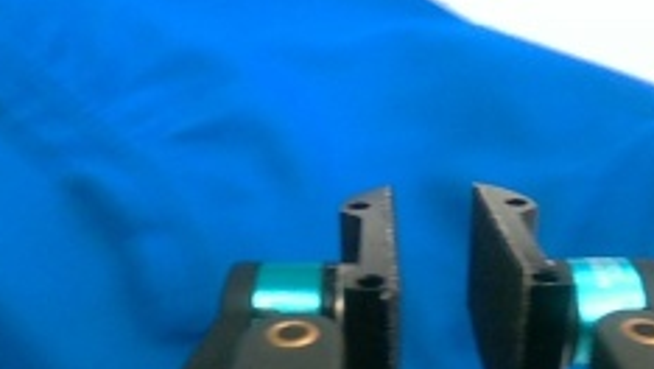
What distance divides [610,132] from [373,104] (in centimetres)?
7.6

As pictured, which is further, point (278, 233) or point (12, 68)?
point (12, 68)

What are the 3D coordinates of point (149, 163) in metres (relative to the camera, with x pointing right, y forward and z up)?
(-0.053, 0.187, 0.006)

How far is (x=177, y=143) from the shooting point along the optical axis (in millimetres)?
193

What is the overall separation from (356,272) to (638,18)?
212mm

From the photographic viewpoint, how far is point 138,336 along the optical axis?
0.153m

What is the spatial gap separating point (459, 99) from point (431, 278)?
0.061 meters

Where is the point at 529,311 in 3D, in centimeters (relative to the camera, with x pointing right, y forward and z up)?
(2.8, 8.0, -1.7)

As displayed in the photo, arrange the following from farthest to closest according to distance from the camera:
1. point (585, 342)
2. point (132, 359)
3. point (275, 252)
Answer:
point (275, 252) > point (132, 359) > point (585, 342)

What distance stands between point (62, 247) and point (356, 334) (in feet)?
0.386

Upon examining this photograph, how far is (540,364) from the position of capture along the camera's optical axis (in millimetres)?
82

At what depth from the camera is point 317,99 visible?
0.202 metres

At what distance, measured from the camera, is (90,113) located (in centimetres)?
20.0

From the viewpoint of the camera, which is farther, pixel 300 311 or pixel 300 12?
pixel 300 12

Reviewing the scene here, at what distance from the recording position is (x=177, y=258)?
166 mm

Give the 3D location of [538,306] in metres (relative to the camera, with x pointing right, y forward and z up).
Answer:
(0.029, 0.080, -0.017)

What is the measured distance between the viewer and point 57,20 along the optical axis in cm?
22.1

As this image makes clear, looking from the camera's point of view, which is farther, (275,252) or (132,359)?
(275,252)

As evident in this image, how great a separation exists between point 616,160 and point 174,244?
134 millimetres

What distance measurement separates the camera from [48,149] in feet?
0.619

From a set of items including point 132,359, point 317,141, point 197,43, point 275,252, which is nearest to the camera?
point 132,359

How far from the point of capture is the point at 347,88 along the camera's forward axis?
0.205 meters

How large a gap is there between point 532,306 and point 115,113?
0.159 m
